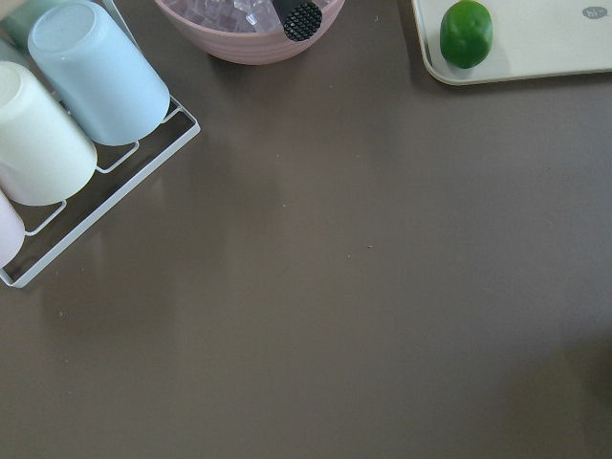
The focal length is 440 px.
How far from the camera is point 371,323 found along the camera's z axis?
0.398 metres

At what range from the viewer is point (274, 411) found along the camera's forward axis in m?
0.379

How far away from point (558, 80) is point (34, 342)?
0.570 meters

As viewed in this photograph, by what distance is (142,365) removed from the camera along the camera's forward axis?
0.388m

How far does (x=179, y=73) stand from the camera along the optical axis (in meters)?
0.463

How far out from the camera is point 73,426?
375mm

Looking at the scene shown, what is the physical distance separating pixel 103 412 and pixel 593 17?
630mm

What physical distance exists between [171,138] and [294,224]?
0.150 metres

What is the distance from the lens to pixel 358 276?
0.409 m

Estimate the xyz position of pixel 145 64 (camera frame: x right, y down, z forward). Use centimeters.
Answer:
(-12.0, -12.6, 33.3)

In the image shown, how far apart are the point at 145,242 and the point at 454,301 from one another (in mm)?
290

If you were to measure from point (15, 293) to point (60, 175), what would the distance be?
0.150 meters

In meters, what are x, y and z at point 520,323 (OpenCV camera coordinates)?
(0.192, 0.082, 0.399)

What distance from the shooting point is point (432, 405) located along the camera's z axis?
0.381m

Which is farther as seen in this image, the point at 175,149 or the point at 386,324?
the point at 175,149

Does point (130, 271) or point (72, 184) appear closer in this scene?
point (72, 184)

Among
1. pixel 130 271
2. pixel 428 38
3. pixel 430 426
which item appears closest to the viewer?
pixel 430 426

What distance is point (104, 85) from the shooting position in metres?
0.308

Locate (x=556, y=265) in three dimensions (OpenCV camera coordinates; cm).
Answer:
(23.2, 3.1, 41.3)

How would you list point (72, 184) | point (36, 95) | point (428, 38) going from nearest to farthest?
point (36, 95) → point (72, 184) → point (428, 38)

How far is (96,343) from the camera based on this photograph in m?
0.393

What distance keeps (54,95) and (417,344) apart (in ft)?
1.157

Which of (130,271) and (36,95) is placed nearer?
(36,95)
